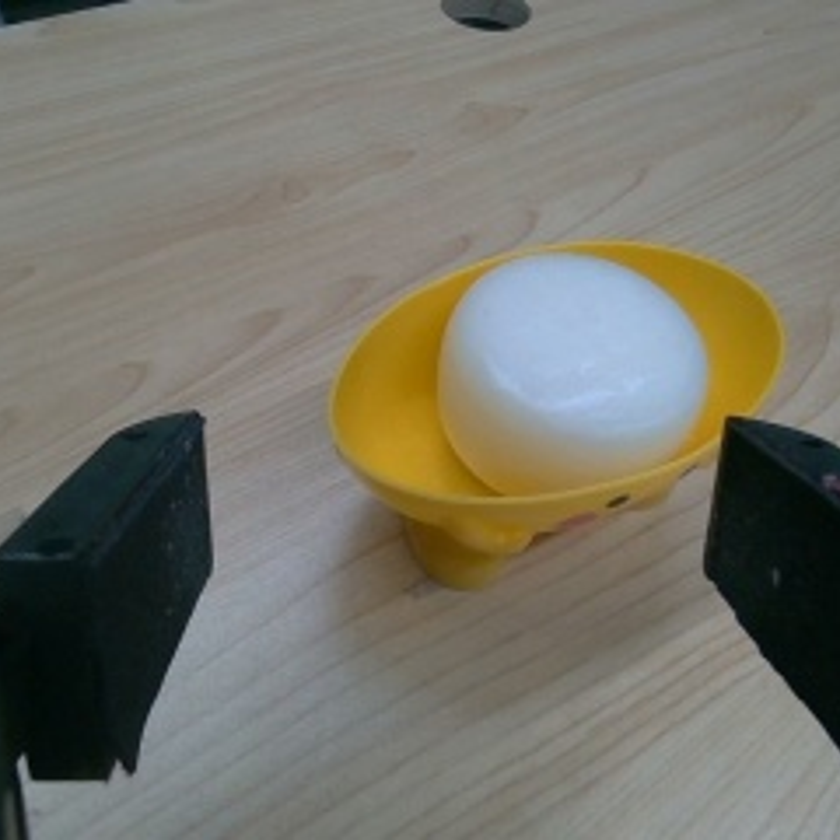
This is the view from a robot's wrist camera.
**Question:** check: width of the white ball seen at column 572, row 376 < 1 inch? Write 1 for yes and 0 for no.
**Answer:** 0

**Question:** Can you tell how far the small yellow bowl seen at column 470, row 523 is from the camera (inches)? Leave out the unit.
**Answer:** 6.8

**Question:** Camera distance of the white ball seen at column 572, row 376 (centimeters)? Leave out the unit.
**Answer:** 17.5

